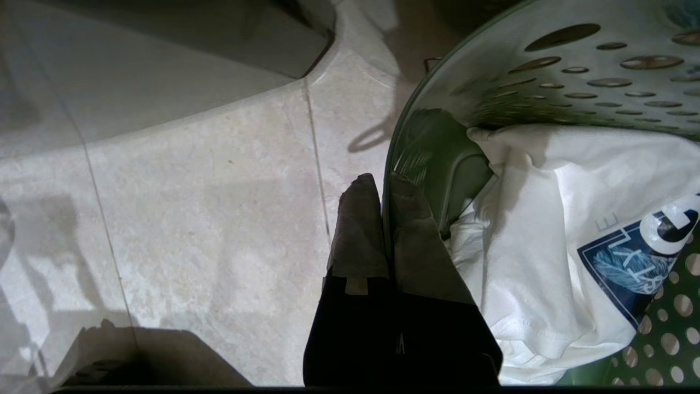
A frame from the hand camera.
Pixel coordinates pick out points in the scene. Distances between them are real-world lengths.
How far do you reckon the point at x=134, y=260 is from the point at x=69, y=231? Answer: Roughly 12.0 cm
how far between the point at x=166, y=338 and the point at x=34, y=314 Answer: Roughly 26.6 cm
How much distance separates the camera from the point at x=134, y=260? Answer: Roughly 53.5 cm
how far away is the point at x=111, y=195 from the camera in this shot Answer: Roughly 51.9 cm
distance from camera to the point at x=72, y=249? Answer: Roughly 55.6 cm
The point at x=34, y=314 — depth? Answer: Roughly 60.4 cm
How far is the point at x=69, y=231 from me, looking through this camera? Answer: Roughly 54.9 cm
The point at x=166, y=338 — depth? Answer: Roughly 54.8 cm
